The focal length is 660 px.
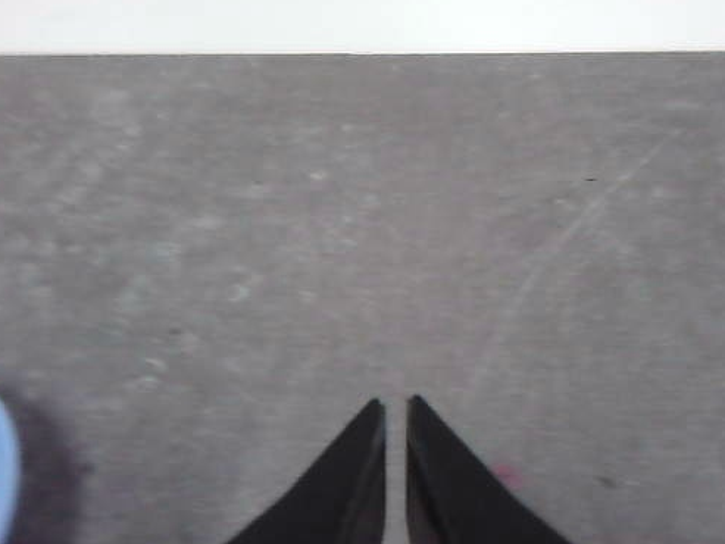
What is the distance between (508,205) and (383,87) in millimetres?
232

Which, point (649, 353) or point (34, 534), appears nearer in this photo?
point (34, 534)

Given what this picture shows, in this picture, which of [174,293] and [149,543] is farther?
[174,293]

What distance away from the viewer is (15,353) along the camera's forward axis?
316 millimetres

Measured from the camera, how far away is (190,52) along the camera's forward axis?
0.678 metres

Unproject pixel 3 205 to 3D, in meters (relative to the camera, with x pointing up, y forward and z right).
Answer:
(0.043, 0.432, -0.227)

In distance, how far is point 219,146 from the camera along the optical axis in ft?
1.643

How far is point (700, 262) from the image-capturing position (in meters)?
0.359

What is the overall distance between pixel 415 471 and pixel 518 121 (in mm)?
466

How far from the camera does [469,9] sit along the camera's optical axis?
635 mm

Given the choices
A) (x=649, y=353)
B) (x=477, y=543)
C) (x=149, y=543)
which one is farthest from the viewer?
(x=649, y=353)

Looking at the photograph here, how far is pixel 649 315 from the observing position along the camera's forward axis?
32.3 centimetres

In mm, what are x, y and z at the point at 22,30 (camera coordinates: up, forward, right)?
(241, 674, -337)

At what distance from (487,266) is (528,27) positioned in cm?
37.5

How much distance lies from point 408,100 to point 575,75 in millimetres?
168

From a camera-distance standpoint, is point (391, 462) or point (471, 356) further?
point (471, 356)

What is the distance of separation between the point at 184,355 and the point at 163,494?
3.00 inches

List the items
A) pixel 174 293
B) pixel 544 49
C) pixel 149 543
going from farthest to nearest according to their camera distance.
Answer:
pixel 544 49
pixel 174 293
pixel 149 543

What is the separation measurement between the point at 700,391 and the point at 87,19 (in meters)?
0.641

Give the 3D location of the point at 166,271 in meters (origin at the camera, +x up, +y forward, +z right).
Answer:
(0.000, 0.367, -0.106)

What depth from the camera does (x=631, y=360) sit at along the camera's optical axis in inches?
11.67

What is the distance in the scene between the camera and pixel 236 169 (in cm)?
46.7

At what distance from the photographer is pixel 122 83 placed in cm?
61.7
